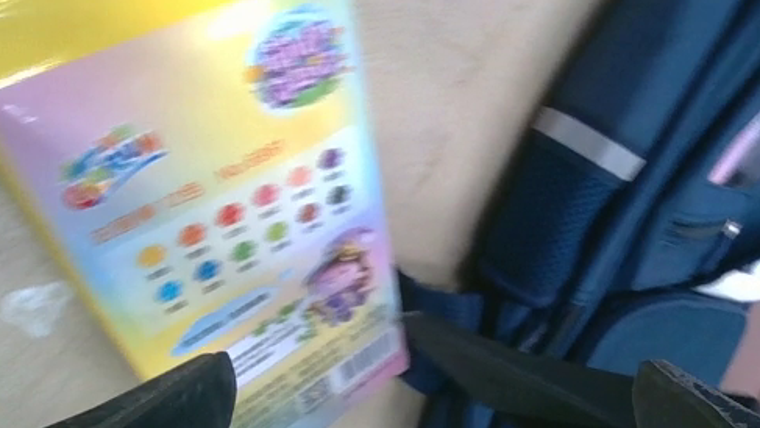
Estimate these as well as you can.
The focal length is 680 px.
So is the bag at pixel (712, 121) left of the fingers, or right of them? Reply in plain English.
To reach the bag at pixel (712, 121), the hand has to go right.
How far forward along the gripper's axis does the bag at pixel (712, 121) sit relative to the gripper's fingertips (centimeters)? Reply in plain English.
The forward distance from the fingertips along the approach axis to the bag at pixel (712, 121) is 16.3 cm.
